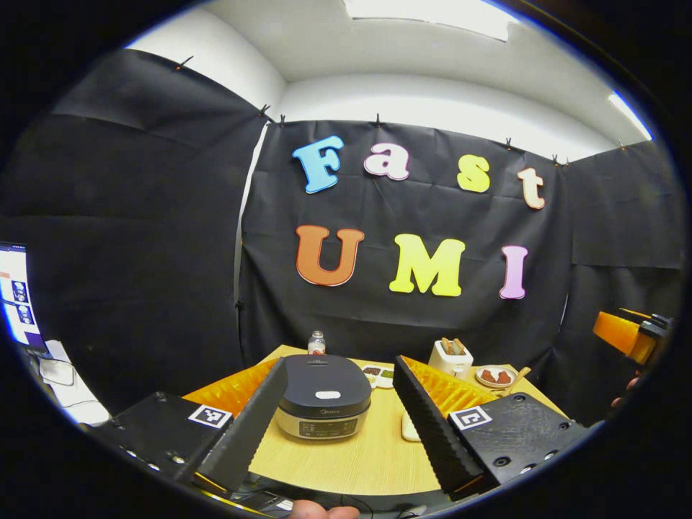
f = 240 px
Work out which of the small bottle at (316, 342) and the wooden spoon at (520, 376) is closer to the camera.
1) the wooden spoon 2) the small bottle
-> 1
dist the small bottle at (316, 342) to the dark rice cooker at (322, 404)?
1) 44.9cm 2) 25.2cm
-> 1
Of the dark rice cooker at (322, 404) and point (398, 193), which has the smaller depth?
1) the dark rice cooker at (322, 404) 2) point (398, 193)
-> 1
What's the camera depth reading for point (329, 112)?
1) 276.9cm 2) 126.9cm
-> 2
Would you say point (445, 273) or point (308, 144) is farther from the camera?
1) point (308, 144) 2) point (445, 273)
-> 1
